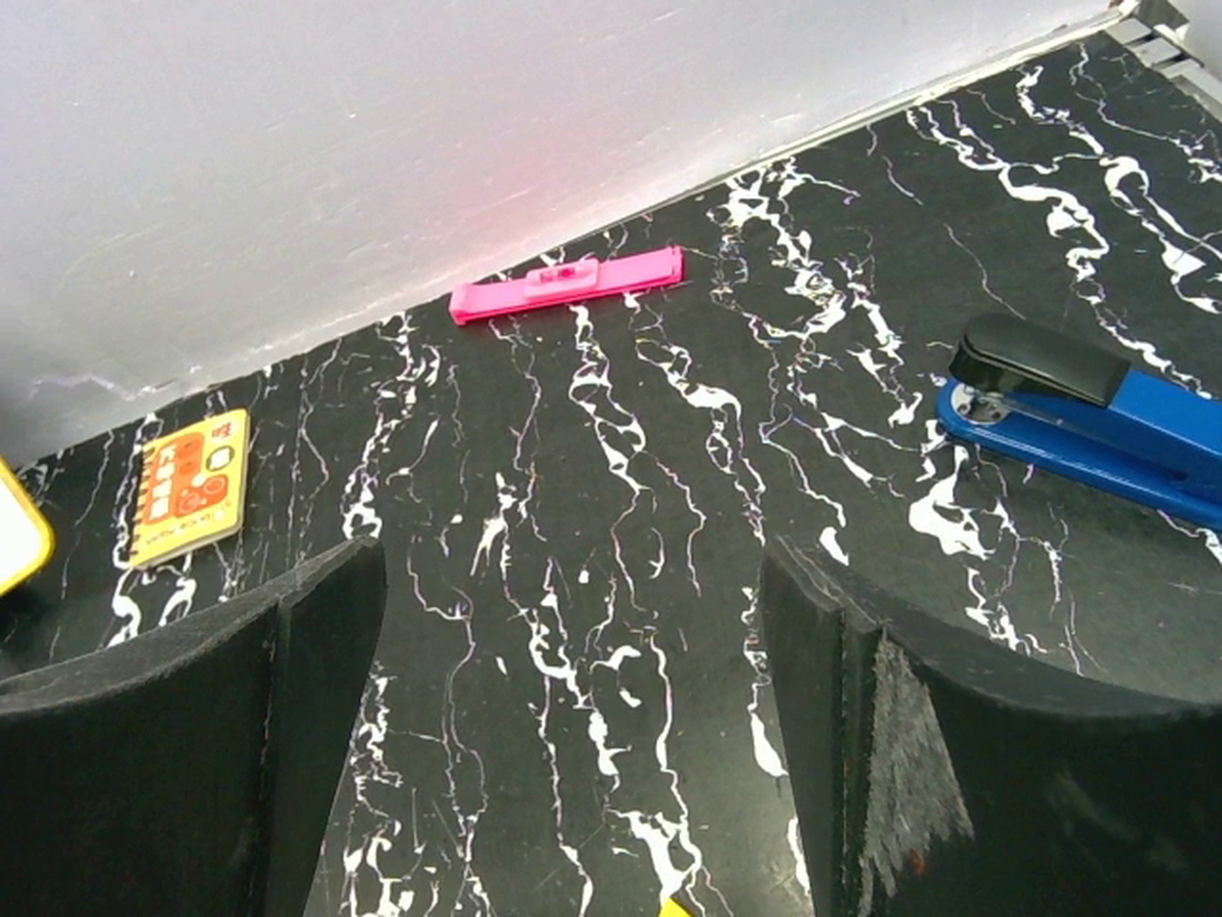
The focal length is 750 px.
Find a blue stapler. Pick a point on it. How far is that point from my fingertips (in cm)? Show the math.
Where the fingertips would meet: pixel (571, 550), depth ~ 14.9 cm
Blue stapler: pixel (1051, 400), depth ~ 30.7 cm
Forward = object depth - fingertip depth = 30.7 - 14.9 = 15.8 cm
Right of the fingertips ~ 18.9 cm
Down from the fingertips ~ -4.4 cm
Straight-line distance = sqrt(forward**2 + right**2 + down**2) = sqrt(15.8**2 + 18.9**2 + (-4.4)**2) = 25.0 cm
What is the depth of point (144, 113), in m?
0.438
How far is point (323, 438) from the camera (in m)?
0.499
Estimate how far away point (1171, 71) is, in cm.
44.5
